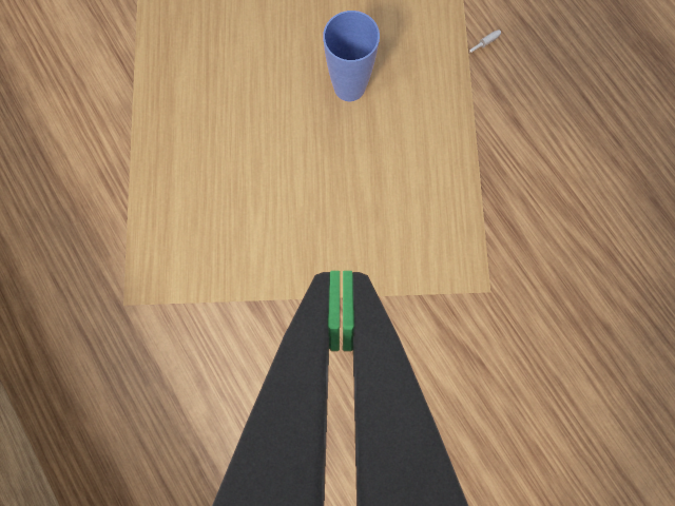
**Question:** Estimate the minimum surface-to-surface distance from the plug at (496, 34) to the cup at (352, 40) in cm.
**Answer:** Approx. 12.8 cm.

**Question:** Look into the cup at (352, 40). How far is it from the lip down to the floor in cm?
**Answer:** Approx. 7.7 cm.

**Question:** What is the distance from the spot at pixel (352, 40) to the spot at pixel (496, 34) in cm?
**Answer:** Approx. 17.9 cm.

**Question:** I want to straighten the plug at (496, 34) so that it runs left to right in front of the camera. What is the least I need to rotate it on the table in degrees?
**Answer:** Approx. 34°.

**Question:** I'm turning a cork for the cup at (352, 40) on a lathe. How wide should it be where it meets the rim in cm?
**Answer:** Approx. 5.1 cm.

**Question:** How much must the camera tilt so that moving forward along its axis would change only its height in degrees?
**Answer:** Approx. 7°.

